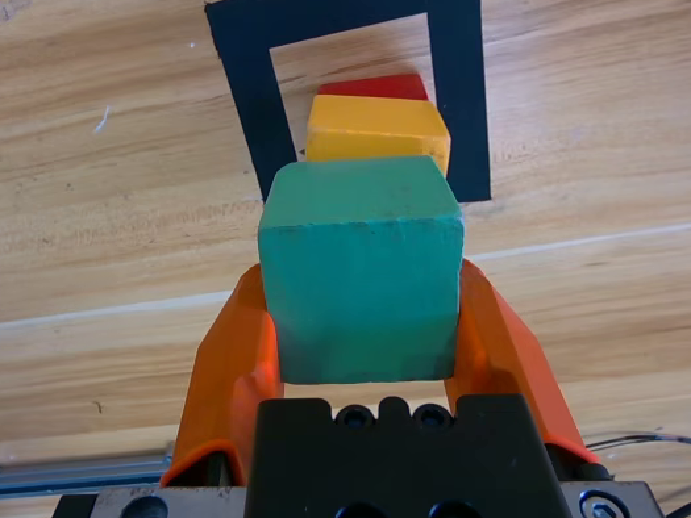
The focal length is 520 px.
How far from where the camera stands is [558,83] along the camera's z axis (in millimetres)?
207

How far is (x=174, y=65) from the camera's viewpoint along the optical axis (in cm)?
20.6

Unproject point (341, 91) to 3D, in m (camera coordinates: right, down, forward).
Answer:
(-0.002, -0.068, 0.208)

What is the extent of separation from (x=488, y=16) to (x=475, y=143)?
50mm

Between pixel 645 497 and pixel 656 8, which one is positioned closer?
pixel 645 497

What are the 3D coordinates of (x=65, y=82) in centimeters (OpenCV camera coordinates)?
(-11.8, -7.4, 21.0)

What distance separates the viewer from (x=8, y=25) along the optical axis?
7.83 inches

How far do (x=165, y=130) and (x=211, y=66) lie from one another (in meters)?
0.04

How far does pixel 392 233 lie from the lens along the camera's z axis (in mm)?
100

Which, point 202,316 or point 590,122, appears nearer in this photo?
point 590,122

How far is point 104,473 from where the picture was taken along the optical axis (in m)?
0.33

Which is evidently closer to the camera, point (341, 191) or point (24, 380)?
point (341, 191)

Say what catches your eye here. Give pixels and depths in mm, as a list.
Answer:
- green cube [359,264]: 103 mm

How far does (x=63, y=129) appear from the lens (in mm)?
221

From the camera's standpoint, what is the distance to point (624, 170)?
225mm

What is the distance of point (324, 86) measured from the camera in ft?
0.69

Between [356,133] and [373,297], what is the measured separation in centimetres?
5.3

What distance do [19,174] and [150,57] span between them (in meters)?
0.09
